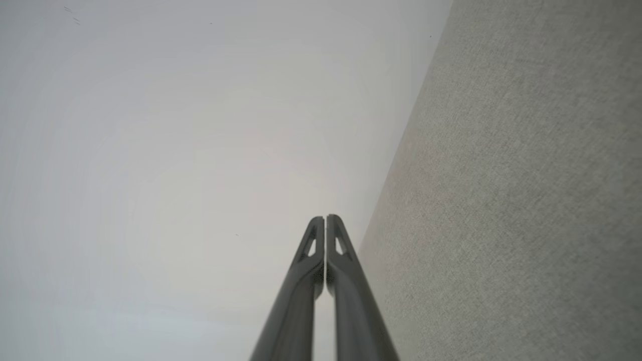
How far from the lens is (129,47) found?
17.40 inches

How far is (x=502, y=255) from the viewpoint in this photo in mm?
166

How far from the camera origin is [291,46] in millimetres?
479

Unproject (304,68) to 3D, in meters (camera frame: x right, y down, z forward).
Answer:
(-0.035, -0.224, 0.498)

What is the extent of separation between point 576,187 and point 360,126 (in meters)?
0.447

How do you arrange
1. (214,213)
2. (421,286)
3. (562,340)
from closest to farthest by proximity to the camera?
(562,340) < (421,286) < (214,213)

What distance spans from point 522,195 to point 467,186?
0.054m

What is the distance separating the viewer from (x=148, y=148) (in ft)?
1.741

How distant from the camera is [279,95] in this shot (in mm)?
512

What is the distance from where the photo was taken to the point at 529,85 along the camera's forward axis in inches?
6.46

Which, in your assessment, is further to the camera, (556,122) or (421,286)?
(421,286)

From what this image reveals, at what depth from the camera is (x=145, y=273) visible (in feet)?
2.224

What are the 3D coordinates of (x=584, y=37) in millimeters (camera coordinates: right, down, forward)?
(147, -80, 131)

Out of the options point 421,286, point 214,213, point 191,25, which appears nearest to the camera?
point 421,286

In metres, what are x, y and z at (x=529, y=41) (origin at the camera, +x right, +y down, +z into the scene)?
(0.146, -0.098, 0.169)

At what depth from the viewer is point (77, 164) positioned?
52.7cm

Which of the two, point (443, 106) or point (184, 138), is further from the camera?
point (184, 138)

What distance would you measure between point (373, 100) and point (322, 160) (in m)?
0.172

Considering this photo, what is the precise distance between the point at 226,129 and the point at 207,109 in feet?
0.175

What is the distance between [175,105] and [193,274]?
46.8 centimetres

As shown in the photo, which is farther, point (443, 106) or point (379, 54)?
point (379, 54)

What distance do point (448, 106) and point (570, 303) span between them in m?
0.198

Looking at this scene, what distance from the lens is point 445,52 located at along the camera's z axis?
297 millimetres
